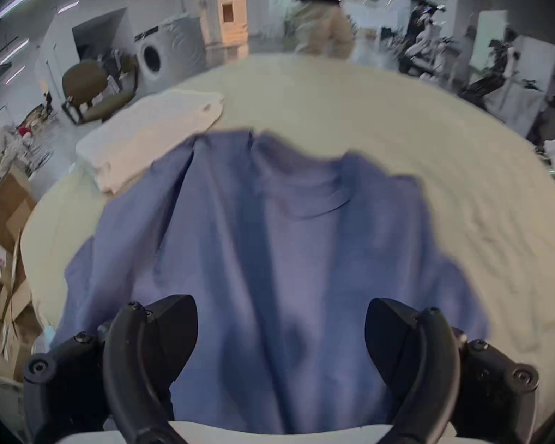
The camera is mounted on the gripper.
<question>Using depth, how far is point 222,53 from point 325,165? Roughly is fine.</question>
<answer>I'd say 449 cm.</answer>
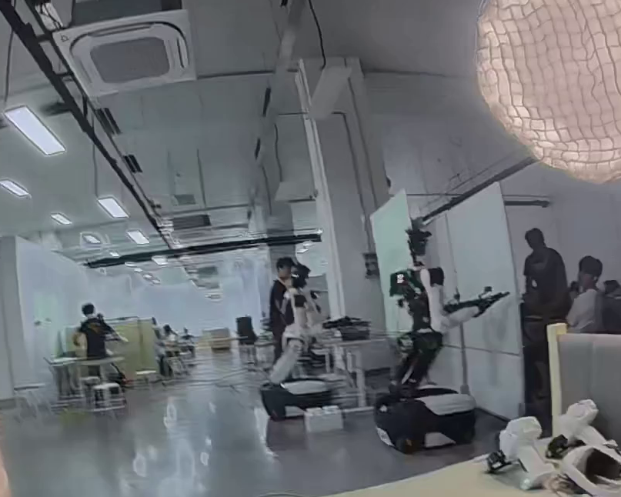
<question>Using depth, how far is point 159,306 from point 152,148? Roughly is fine.</question>
<answer>I'd say 319 cm.</answer>
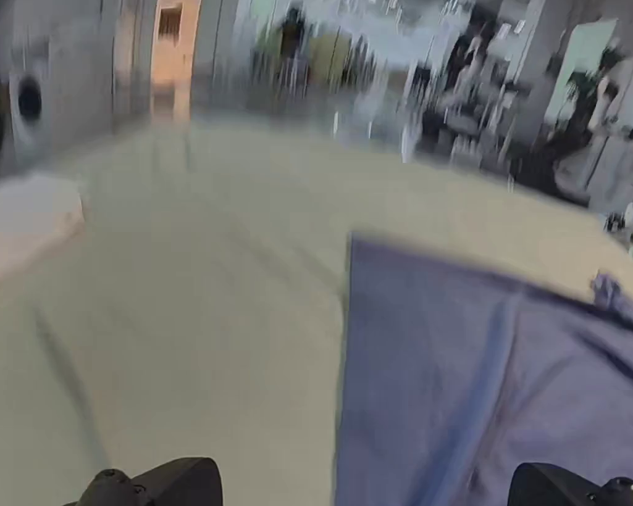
<question>Using depth, how far is point 236,89 from point 495,228? Roughly is fine.</question>
<answer>I'd say 574 cm.</answer>
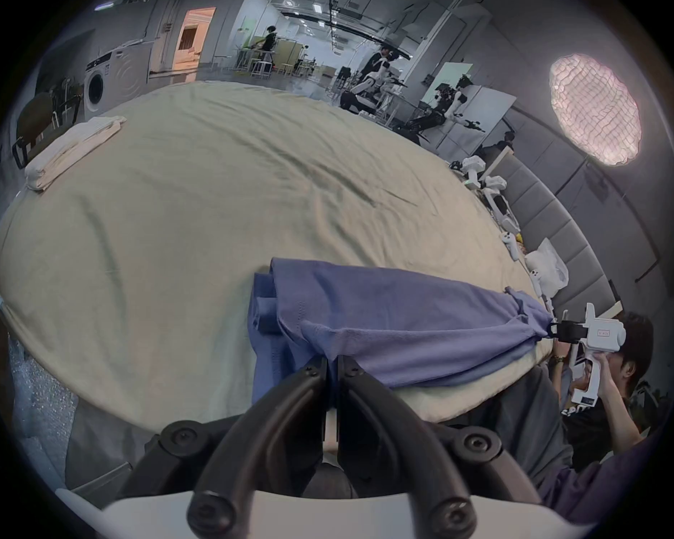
<question>Using depth, how far is point 367,109 from point 493,221? Roughly is fine.</question>
<answer>I'd say 344 cm.</answer>
